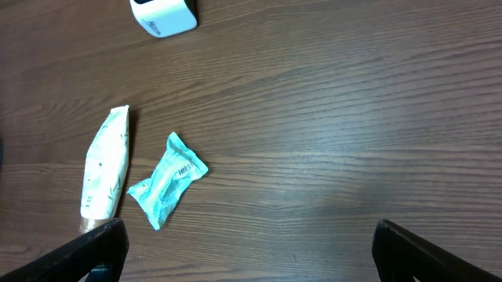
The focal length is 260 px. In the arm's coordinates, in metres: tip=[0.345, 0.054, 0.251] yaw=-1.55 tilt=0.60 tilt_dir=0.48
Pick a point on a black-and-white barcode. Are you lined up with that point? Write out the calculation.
Black-and-white barcode: pixel (189, 167)
Where the gripper would land if lowered straight down: (306, 185)
Gap right in the picture ≈ -0.164 m
Gap up in the picture ≈ 0.022 m
Picture right, in the arm's axes = (cos(yaw), sin(yaw)) = (cos(-1.55), sin(-1.55)) = (0.021, -1.000)
Picture up, in the arm's axes = (-sin(yaw), cos(yaw)) = (1.000, 0.021)
Move = gap right · picture right + gap up · picture up = -0.164 · (0.021, -1.000) + 0.022 · (1.000, 0.021) = (0.019, 0.164) m
New position = tip + move = (0.345, 0.054) + (0.019, 0.164) = (0.364, 0.218) m
Distance to move = √(0.019² + 0.164²) = 0.165 m
Lined up (within 0.02 m)? 0.165 ≥ 0.02, so no
